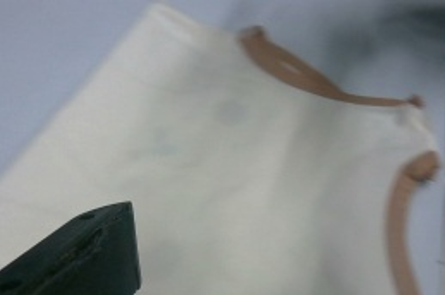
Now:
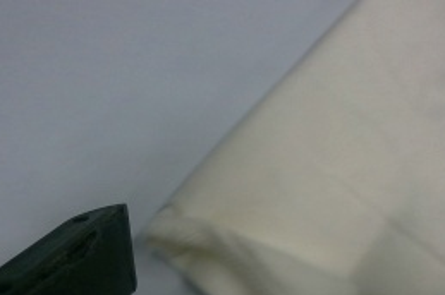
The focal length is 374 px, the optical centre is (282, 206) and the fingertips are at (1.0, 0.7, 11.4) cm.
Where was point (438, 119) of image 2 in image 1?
[128, 188]
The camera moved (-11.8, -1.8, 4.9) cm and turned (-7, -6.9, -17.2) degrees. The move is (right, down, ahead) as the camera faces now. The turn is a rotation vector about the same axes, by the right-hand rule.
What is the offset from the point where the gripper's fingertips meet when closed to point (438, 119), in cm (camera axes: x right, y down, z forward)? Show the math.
Match in image 1: (128, 188)
Lens distortion: small
With the camera's turn undone = (128, 188) rotated by (7, 6.9, 17.2) degrees = (194, 106)
Parallax in x = 194 - 438 = -244 px
Pixels from centre = 194 - 282 = -88 px
Depth = (focal length × move right - pixels from centre × move ahead) / parallax = (374 × (-11.8) - (-88) × 4.9) / (-244) = (-4413.2 - (-431.2)) / (-244) = -3982 / (-244) = 16.3 cm
Right of the camera = (x - centre x) × depth / focal length = (438 - 282) × 16.3 / 374 = 6.8 cm
Down from the camera = (y - centre y) × depth / focal length = (119 - 206) × 16.3 / 374 = -3.8 cm
Offset = (right, down, depth) - fingertips = (6.8, -3.8, 16.3) - (1.0, 0.7, 11.4) = (5.8, -4.5, 4.9) cm
Between the fingers? no
